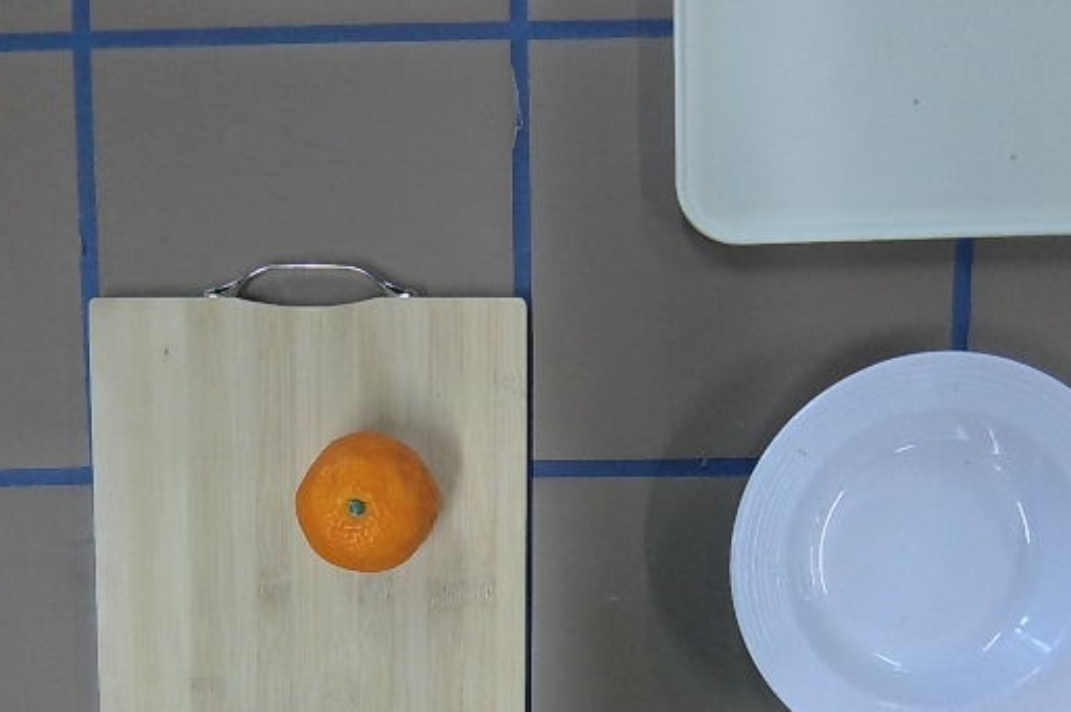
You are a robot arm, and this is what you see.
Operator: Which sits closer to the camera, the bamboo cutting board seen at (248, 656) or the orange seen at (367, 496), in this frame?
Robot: The orange
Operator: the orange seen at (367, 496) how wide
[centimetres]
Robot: 7.1 cm
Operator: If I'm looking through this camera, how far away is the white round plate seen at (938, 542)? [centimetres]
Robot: 53.7 cm
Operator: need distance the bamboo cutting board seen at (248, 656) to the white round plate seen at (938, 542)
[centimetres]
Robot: 39.1 cm
